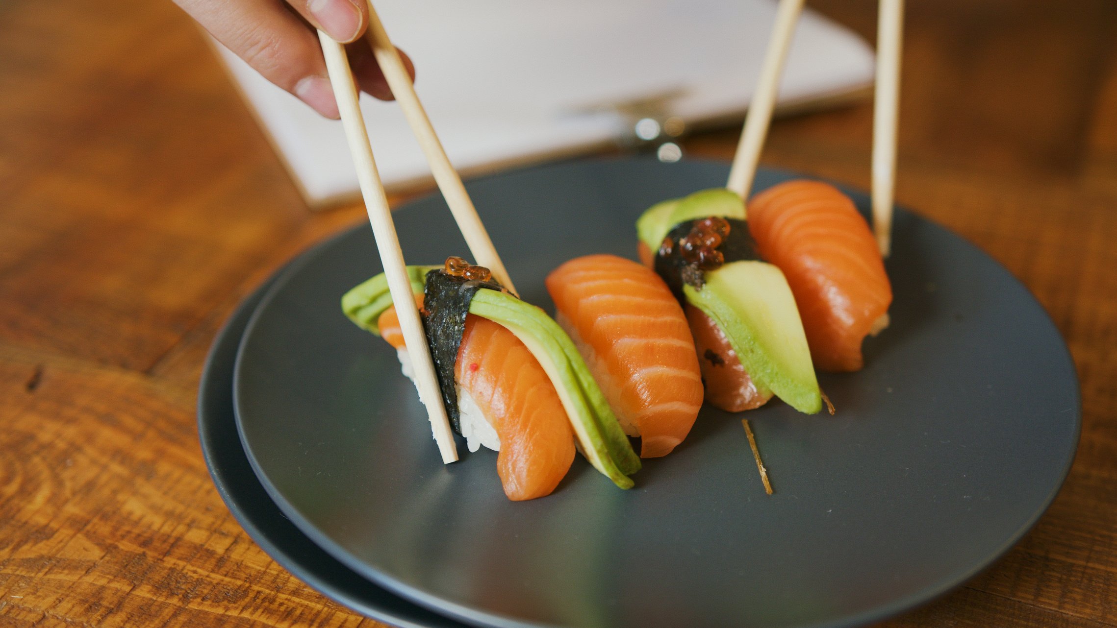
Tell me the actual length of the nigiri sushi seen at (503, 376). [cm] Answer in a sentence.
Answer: The maximum extent of the nigiri sushi seen at (503, 376) is roughly 8.6 cm.
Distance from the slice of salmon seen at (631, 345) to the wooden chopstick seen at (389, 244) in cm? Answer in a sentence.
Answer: The slice of salmon seen at (631, 345) lies at a distance from the wooden chopstick seen at (389, 244) of about 7.1 cm.
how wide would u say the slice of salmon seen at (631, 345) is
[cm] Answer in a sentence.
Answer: A grasp on the slice of salmon seen at (631, 345) requires a jaw opening of about 3.0 cm.
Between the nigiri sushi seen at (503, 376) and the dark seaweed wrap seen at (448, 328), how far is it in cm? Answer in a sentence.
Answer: The distance from the dark seaweed wrap seen at (448, 328) to the nigiri sushi seen at (503, 376) is 2.0 cm.
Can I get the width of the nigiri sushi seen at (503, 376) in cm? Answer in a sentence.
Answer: The width across the nigiri sushi seen at (503, 376) works out to 3.8 cm.
